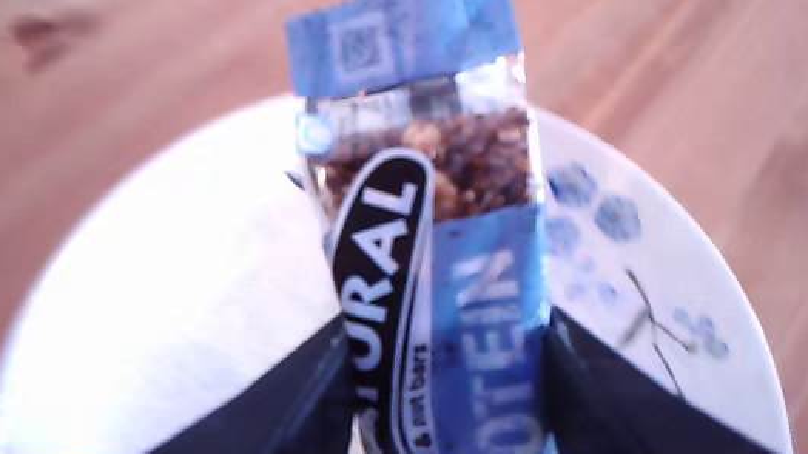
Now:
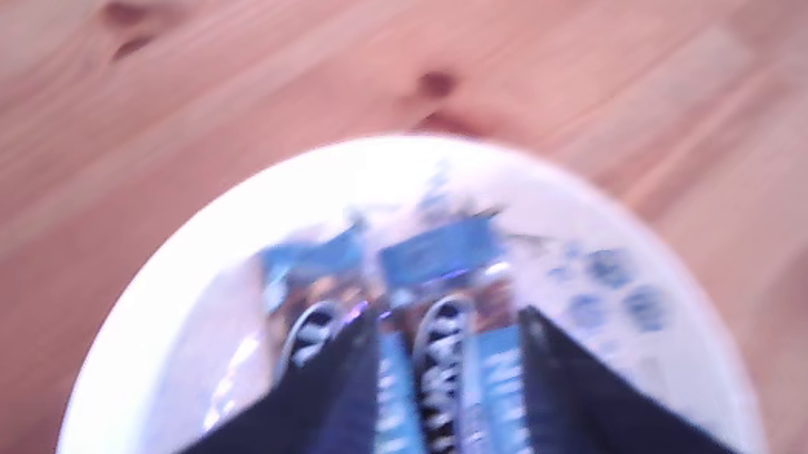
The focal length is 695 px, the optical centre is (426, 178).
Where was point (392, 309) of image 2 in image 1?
hidden
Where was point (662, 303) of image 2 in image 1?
[635, 206]
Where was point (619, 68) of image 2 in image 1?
[553, 8]
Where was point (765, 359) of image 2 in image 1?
[759, 259]
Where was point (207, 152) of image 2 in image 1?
[136, 149]
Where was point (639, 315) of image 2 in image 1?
[615, 226]
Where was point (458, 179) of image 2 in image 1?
hidden
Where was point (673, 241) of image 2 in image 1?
[640, 161]
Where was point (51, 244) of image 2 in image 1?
out of view
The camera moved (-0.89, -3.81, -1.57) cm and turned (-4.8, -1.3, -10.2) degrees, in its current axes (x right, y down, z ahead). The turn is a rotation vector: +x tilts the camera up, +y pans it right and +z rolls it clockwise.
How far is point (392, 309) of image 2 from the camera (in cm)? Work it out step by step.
Match in image 1: hidden, so can't triangulate
Depth by eye ~ 22.1 cm
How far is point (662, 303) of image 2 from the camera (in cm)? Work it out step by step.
Match in image 1: (635, 206)
Lens distortion: small
Corrected for the turn = (635, 206) rotated by (4.8, 1.3, 10.2) degrees = (649, 186)
Shift in y = 186 - 303 = -117 px
Pixels from centre = 186 - 178 = 8 px
Depth = (focal length * move down - pixels from centre * move ahead) / shift = (695 * (-3.81) - 8 * (-1.57)) / (-117) = (-2647.95 - (-12.56)) / (-117) = -2635.39 / (-117) = 22.5 cm
